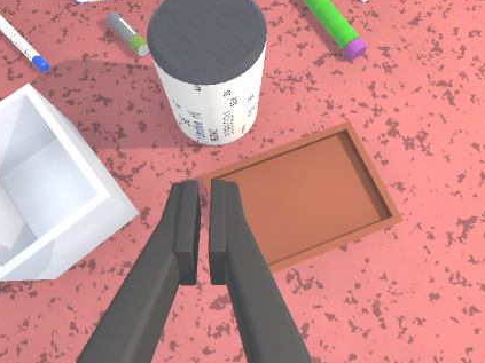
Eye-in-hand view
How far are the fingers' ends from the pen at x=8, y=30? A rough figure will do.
31 centimetres in a straight line.
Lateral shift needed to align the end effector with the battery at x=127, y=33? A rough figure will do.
It's 8 centimetres left.
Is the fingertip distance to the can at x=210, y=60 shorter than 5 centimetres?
nope
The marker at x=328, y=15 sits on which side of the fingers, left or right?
I'm going with right.
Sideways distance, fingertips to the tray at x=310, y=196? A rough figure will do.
Best guess: 8 centimetres right.
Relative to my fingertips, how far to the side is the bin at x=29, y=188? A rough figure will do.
Roughly 16 centimetres left.
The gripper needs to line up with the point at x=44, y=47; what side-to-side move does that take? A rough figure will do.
It comes to 17 centimetres left.
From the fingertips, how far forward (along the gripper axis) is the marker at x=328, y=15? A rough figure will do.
That'd be 23 centimetres.
